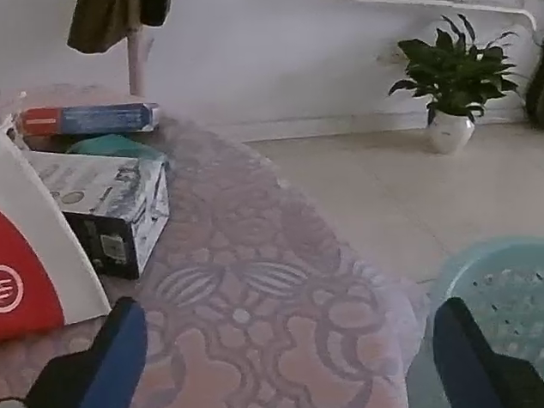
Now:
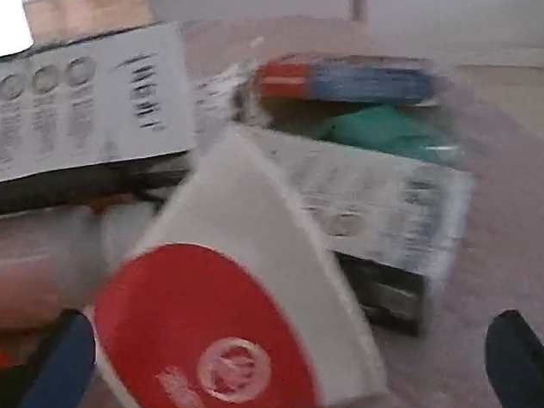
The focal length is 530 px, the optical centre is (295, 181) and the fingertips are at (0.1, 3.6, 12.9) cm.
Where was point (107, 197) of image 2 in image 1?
out of view
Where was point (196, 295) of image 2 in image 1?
out of view
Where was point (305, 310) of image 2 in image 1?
[44, 245]
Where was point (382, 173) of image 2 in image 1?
[102, 167]
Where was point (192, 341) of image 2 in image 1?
out of view
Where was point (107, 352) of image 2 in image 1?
out of view
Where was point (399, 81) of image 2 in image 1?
[125, 114]
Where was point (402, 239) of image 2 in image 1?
[111, 200]
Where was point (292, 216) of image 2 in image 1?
[32, 182]
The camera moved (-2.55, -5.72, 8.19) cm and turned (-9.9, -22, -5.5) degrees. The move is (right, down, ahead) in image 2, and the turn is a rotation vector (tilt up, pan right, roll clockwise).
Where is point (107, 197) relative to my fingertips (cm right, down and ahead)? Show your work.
Same point in image 1: out of view, so can't triangulate
Depth ≈ 19.5 cm
Right of the camera ≈ -7.2 cm
Down from the camera ≈ 0.7 cm
Offset = (right, down, depth) - fingertips = (-7.2, 0.7, 19.5) - (0.1, 3.6, 12.9) = (-7.3, -2.9, 6.6) cm
Between the fingers? no
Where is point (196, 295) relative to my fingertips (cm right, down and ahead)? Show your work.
Same point in image 1: out of view, so can't triangulate
Depth ≈ 15.1 cm
Right of the camera = (x - centre x) * depth / focal length = (196 - 295) * 15.1 / 530 = -2.8 cm
Down from the camera = (y - centre y) * depth / focal length = (295 - 181) * 15.1 / 530 = 3.2 cm
Offset = (right, down, depth) - fingertips = (-2.8, 3.2, 15.1) - (0.1, 3.6, 12.9) = (-2.9, -0.4, 2.2) cm
Between the fingers? no
